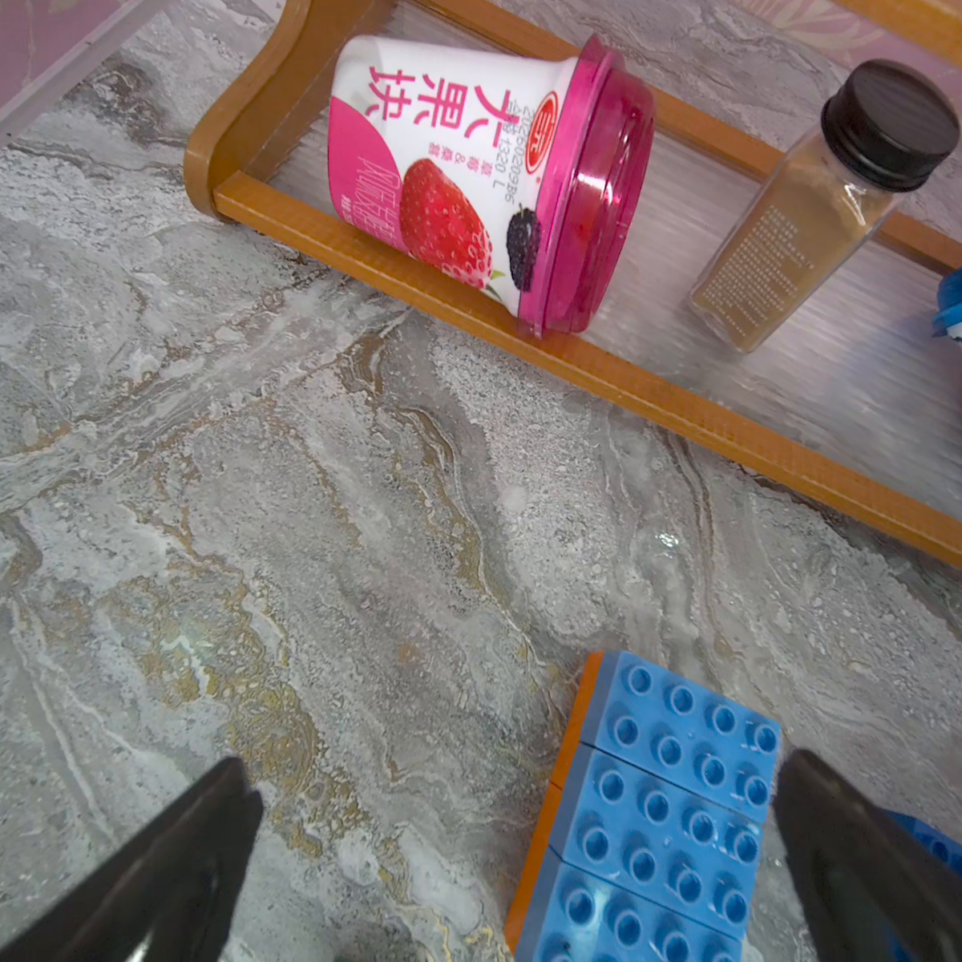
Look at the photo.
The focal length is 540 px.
The spice bottle located at <885, 135> is positioned to the gripper's right.
The approach depth from the fingertips to the spice bottle located at <885, 135> is about 5.5 inches.
The left-right offset of the blue slab located at <660, 723> with respect to the end effector is 1.9 inches right.
The blue slab located at <660, 723> is at a depth of 7.3 inches.
